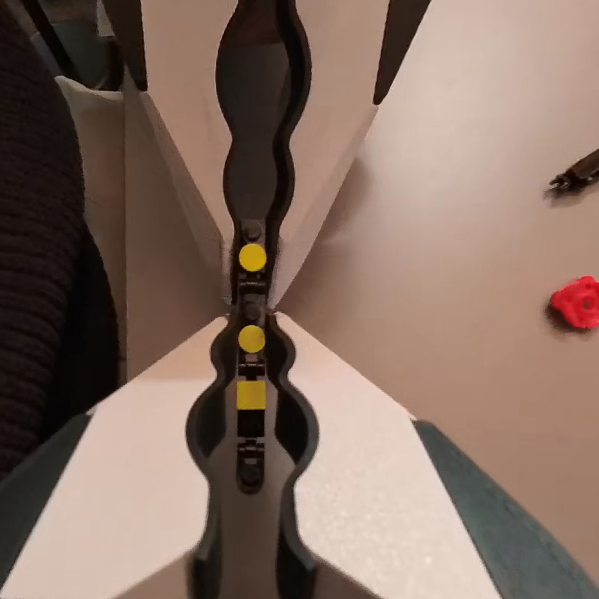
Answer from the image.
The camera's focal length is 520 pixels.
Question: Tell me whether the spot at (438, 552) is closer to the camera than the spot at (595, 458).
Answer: Yep.

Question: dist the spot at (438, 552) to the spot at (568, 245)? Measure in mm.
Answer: 158

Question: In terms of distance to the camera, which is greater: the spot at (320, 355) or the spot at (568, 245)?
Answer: spot at (568, 245)

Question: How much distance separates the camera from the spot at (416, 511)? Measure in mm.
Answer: 75

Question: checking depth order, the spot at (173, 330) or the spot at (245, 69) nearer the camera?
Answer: spot at (173, 330)

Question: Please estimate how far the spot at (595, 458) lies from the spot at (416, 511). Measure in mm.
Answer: 122

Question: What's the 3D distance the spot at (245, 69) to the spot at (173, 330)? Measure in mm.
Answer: 118

